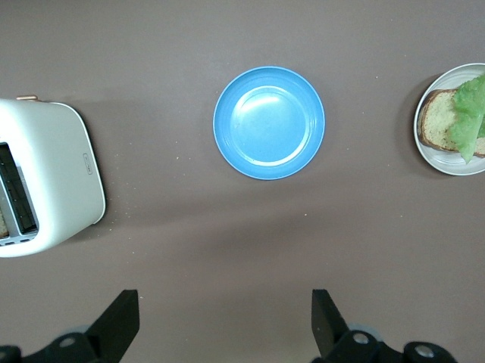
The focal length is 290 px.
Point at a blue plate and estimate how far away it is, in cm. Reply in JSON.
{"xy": [268, 113], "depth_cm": 53.3}
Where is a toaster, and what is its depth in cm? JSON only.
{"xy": [53, 198], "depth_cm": 41.5}
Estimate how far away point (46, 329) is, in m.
0.62
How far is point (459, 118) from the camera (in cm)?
51.3
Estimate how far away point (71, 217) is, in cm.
44.9
